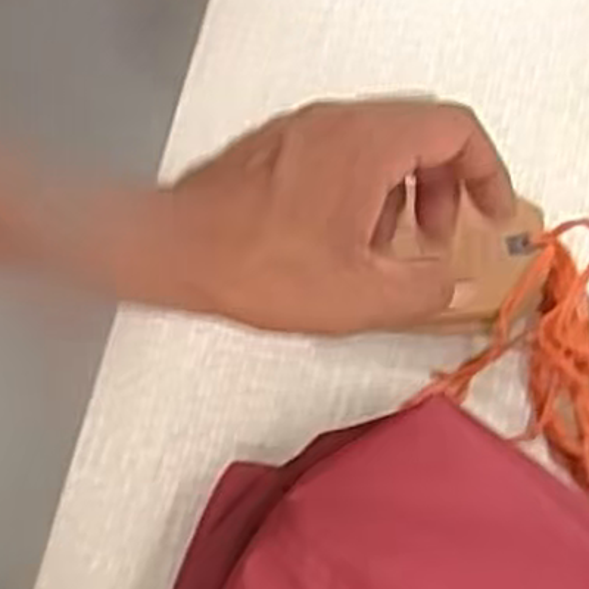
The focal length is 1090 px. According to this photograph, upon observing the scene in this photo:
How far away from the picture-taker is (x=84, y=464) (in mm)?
486

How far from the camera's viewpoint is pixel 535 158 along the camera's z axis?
1.725 ft

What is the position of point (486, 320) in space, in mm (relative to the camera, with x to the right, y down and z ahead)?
(86, 12, 482)

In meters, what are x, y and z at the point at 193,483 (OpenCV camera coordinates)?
(-0.045, 0.084, 0.479)

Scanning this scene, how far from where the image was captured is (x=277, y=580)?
39.5cm

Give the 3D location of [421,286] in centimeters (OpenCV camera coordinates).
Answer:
(4.5, -0.3, 38.1)

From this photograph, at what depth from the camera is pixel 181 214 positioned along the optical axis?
1.161ft

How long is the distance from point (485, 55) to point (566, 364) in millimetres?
162

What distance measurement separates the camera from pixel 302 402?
0.488 meters

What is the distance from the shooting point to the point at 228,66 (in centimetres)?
54.1

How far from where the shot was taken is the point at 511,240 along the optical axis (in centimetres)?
47.9

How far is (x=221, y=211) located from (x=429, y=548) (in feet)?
0.465

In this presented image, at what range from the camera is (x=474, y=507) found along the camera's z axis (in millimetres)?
387

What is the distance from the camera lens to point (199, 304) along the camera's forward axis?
362 mm
